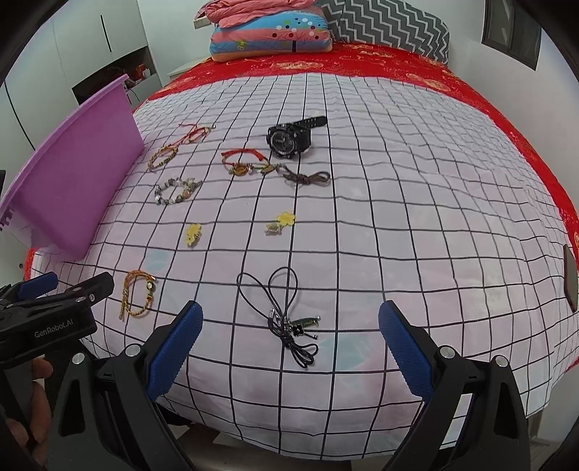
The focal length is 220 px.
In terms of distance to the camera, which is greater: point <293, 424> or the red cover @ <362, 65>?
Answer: the red cover @ <362, 65>
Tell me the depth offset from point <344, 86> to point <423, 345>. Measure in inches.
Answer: -17.1 inches
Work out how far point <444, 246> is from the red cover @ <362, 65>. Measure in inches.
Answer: 36.8 inches
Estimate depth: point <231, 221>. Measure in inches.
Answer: 10.2 inches
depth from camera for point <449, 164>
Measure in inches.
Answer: 11.8 inches
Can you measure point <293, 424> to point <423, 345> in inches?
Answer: 6.6 inches
